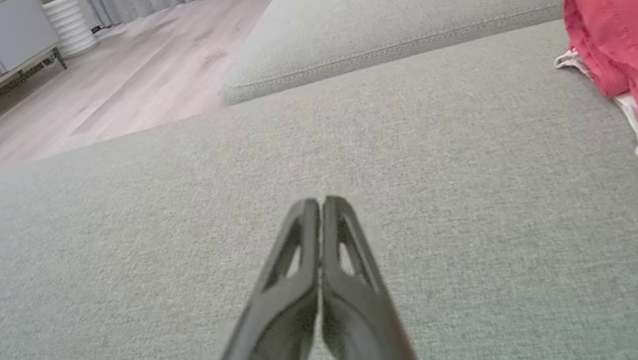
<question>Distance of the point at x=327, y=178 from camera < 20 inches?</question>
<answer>yep</answer>
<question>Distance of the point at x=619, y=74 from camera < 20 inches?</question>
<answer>yep</answer>
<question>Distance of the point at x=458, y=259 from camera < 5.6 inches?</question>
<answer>nope</answer>
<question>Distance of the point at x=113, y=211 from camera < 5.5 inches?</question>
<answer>nope</answer>
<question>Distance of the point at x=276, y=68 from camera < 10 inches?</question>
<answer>nope</answer>
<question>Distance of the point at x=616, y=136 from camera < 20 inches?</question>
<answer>yep</answer>
